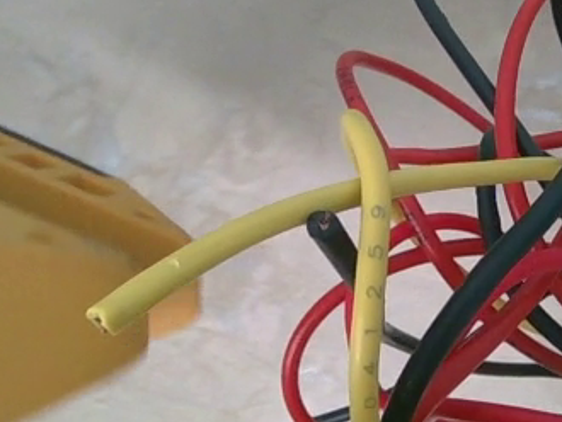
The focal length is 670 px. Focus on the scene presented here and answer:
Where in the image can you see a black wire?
(416, 387)

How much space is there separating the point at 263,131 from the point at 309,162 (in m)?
0.027

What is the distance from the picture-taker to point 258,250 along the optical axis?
276mm

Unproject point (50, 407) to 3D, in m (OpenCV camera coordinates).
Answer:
(-0.030, 0.026, 0.092)

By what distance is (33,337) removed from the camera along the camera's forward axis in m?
0.090

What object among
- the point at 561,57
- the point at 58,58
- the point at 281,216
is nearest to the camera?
the point at 281,216

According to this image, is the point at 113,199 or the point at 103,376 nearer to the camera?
the point at 103,376

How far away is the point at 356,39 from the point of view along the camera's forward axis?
0.262 m

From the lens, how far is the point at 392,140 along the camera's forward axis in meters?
0.247

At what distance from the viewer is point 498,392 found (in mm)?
214

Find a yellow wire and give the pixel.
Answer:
(368, 302)

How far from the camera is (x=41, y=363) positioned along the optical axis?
91mm

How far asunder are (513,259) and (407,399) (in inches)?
0.84

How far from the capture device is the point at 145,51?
0.328 meters

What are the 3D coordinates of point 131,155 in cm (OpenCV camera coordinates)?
(-6.8, -2.5, 32.4)

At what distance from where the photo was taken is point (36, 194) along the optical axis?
0.423 ft

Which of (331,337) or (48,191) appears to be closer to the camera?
(48,191)

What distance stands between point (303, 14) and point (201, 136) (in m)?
0.069

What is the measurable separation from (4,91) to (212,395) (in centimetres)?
21.3
